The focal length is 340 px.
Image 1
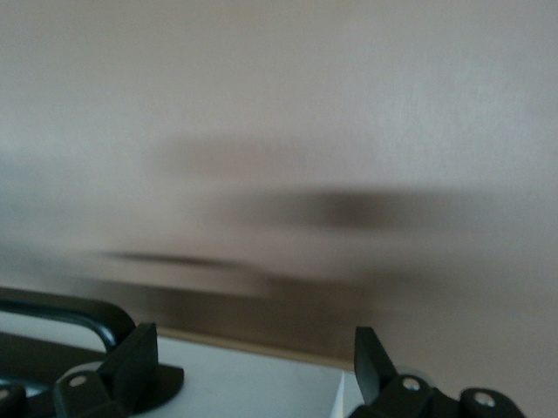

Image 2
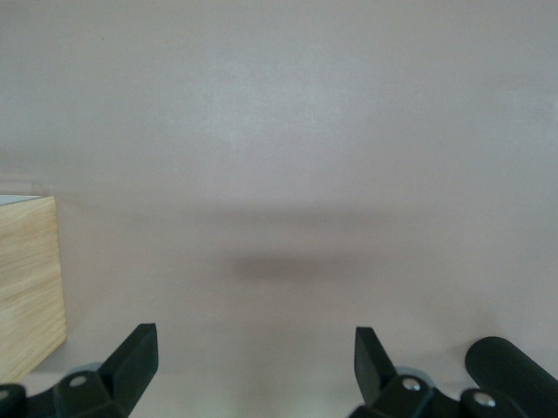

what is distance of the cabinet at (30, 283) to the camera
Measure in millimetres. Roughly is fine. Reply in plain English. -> Close to 501 millimetres.
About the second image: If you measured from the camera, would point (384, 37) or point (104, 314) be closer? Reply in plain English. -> Point (384, 37), it seems.
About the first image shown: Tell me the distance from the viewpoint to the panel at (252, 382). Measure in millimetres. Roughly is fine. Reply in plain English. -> I'd estimate 243 millimetres.
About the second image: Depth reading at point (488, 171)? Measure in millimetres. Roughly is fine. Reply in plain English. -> It's about 547 millimetres away.
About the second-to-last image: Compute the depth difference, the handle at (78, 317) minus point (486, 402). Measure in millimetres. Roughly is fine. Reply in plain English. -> By about 96 millimetres.
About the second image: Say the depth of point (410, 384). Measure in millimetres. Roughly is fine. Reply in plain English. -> Close to 103 millimetres.
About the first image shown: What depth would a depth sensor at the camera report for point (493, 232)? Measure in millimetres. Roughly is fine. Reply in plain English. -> Close to 222 millimetres.
